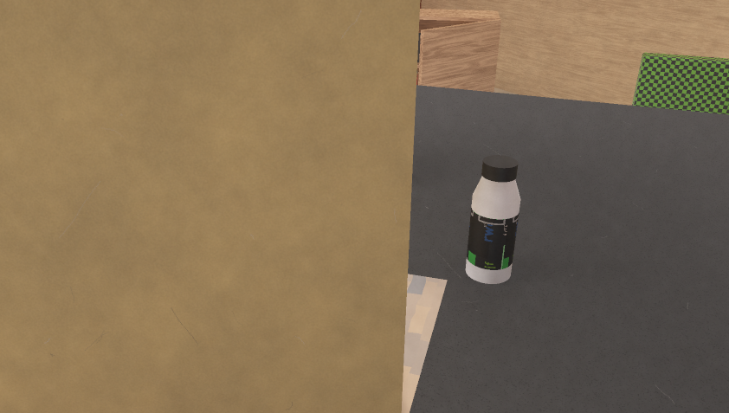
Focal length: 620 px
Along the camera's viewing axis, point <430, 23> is 224.6 centimeters out.
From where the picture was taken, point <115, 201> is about 22.7 centimeters away.
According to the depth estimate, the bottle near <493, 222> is 53.4 centimeters from the camera.
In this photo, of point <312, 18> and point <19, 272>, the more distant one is point <19, 272>.
